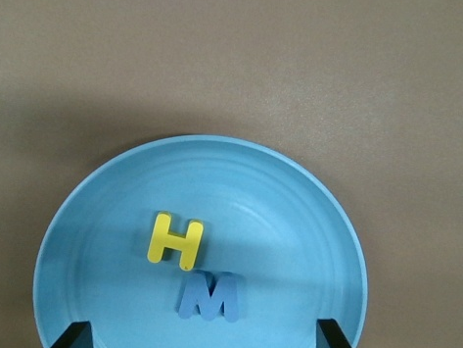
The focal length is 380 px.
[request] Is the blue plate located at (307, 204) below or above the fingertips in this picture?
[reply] Above
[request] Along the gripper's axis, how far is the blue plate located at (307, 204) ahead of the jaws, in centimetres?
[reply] 7.0 cm
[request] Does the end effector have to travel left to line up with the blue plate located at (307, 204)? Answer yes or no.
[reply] No
